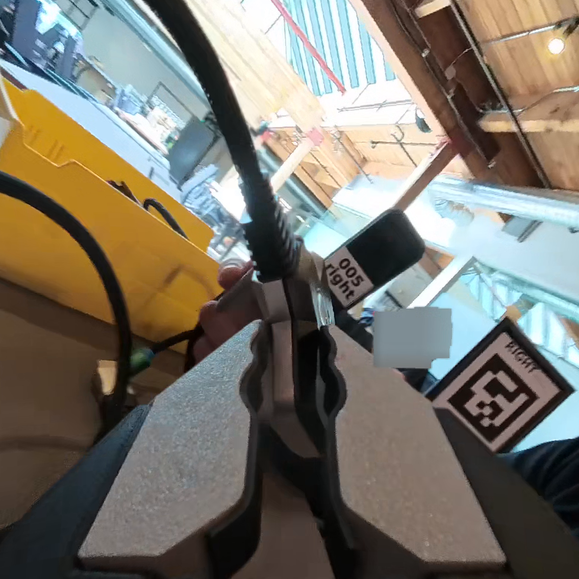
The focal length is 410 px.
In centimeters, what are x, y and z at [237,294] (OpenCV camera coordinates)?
(-2.8, 0.5, 22.6)

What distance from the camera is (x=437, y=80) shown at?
14.798 feet

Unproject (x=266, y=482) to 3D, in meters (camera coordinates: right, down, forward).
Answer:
(-0.019, 0.161, 0.315)

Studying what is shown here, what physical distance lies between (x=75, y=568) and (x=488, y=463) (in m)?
0.075

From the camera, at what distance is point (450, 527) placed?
0.062 metres

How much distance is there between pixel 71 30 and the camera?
4.668 meters

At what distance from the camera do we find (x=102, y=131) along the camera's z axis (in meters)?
2.176

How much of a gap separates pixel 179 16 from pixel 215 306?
0.167 m

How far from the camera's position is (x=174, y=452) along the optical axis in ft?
0.255

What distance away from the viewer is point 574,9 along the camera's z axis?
330.3 centimetres

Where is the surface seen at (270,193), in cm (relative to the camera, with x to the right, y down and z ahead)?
(-0.5, -2.5, 12.2)

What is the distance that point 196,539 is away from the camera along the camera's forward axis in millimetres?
60

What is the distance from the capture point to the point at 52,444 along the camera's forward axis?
0.199 metres

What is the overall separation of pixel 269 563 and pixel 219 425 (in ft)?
0.666

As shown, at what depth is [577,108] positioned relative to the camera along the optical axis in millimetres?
3620
